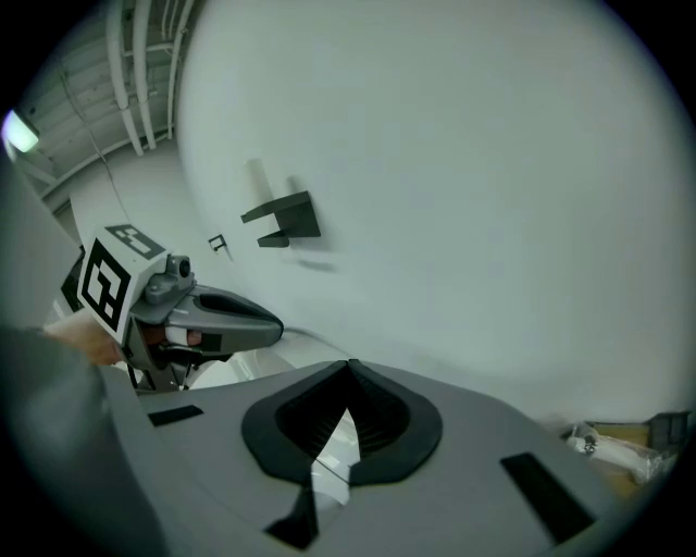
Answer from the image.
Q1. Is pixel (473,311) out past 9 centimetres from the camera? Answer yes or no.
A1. Yes.

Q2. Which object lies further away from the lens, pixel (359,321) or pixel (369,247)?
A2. Pixel (359,321).

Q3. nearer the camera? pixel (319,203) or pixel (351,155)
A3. Pixel (351,155).

